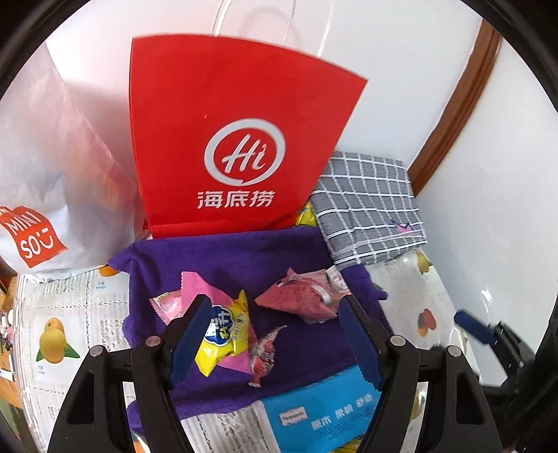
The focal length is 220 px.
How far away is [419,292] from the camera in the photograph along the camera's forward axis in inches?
15.03

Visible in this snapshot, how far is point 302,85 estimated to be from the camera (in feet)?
0.512

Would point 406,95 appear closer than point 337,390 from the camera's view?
No

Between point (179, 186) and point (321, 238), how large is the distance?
22.5 centimetres

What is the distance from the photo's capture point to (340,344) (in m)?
0.267

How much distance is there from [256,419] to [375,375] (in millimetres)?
205

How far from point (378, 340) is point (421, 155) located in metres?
0.665

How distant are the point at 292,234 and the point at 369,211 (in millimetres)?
175

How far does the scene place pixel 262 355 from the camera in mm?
181

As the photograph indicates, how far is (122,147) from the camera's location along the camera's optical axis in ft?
0.789

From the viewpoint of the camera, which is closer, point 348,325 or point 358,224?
point 348,325

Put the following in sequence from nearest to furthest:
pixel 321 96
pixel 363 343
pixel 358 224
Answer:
pixel 363 343, pixel 321 96, pixel 358 224

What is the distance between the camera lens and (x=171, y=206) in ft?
0.750

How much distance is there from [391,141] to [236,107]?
450mm

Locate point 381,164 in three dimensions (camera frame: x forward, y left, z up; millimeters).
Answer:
(440, -253, 185)

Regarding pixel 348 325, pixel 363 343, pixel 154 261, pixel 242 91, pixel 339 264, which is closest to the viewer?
pixel 363 343

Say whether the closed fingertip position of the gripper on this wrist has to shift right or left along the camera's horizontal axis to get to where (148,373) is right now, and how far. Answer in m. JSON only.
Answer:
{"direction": "left", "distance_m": 0.043}

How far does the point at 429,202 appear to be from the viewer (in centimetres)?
55.3

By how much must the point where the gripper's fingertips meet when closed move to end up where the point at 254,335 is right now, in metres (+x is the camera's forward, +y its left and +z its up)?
(0.082, 0.022, -0.065)

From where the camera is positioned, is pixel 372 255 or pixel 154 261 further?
pixel 372 255

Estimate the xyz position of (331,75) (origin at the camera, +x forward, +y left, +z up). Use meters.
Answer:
(0.153, -0.054, 0.159)

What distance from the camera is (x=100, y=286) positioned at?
21.5 centimetres

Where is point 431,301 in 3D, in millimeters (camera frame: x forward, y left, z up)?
(375, -353, -135)

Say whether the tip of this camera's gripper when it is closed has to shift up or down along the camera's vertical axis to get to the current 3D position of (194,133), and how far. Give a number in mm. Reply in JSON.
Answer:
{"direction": "up", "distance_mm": 132}

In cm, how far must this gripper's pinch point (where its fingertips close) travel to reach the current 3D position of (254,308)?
15.0

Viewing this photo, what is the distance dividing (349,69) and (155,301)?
17.95 inches

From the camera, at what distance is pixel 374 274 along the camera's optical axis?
37.1 centimetres
